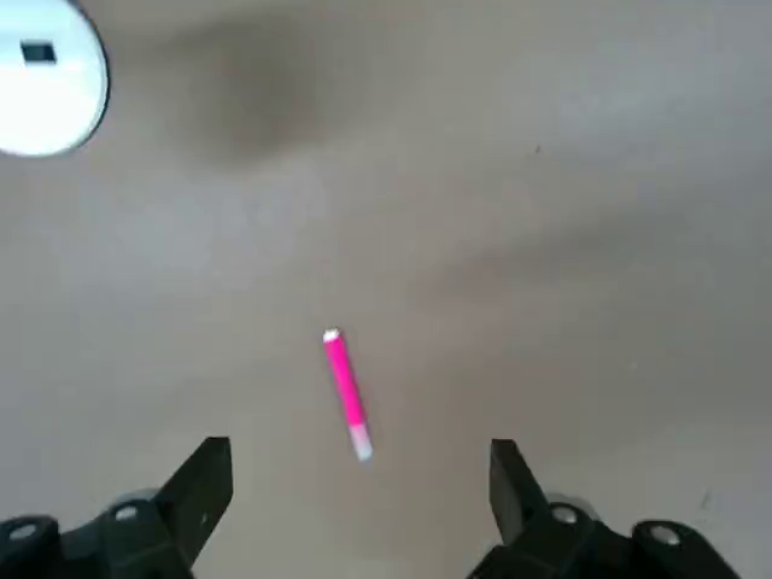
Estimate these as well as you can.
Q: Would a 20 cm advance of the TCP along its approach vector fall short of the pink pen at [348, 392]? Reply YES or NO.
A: YES
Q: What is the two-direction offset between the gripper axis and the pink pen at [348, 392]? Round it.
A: 3 cm left, then 8 cm down
